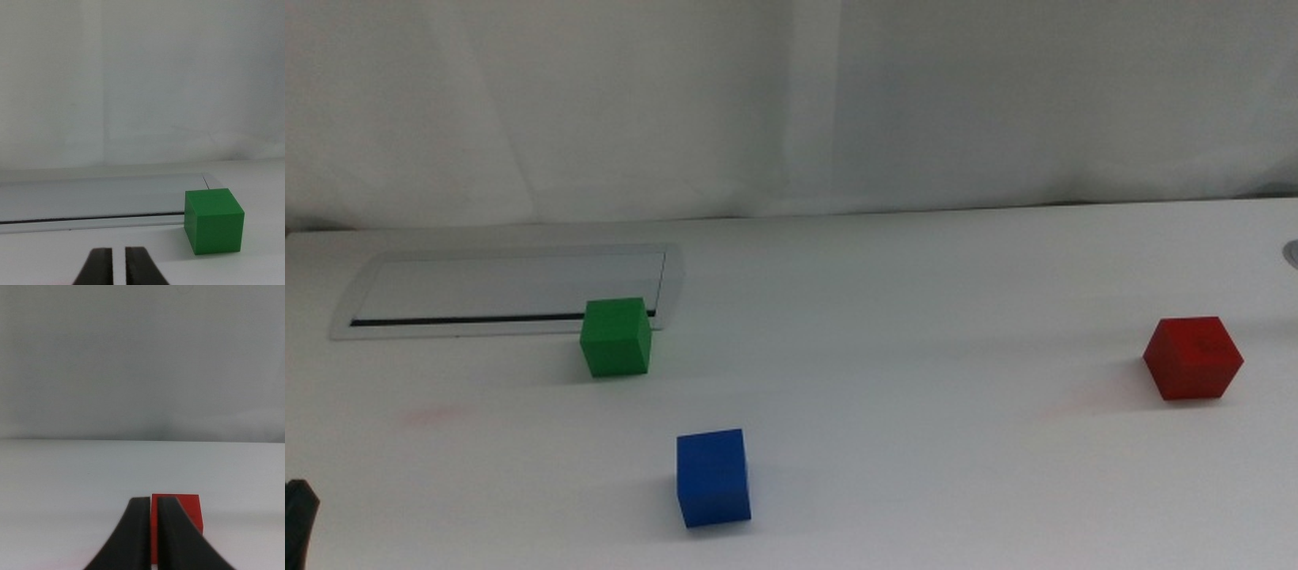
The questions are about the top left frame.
[request] Find the distance between the green cube seen at column 214, row 221 and the camera. I need it in centimeters.
[reply] Approximately 35.6 cm.
[request] How far back from the lens is the point at column 107, row 93 in centimeters?
[reply] Somewhere near 52.2 cm.
[request] Do you think the point at column 54, row 16 or the point at column 153, row 103 is closer to the camera?
[reply] It looks like the point at column 54, row 16 is nearer.
[request] which is deeper the point at column 179, row 85 or the point at column 55, row 259
[reply] The point at column 179, row 85.
[request] Looking at this photo, what's the depth of the point at column 77, row 133 in centimeters?
[reply] It's roughly 54.8 cm from the lens.
[request] What's the range from the camera to the point at column 128, row 82 in centimeters?
[reply] Around 51.8 cm.
[request] Measure the point at column 107, row 93 to the green cube seen at column 214, row 221, straight line. I need it in centimeters.
[reply] ~25.3 cm
